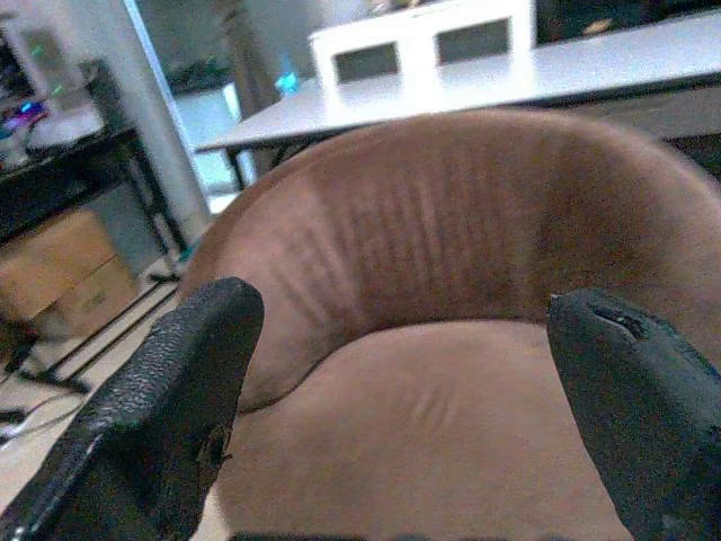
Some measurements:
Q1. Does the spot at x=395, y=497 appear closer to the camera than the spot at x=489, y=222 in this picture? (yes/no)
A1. Yes

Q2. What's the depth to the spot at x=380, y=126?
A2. Approx. 90.4cm

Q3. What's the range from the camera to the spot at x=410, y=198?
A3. Approx. 84.1cm

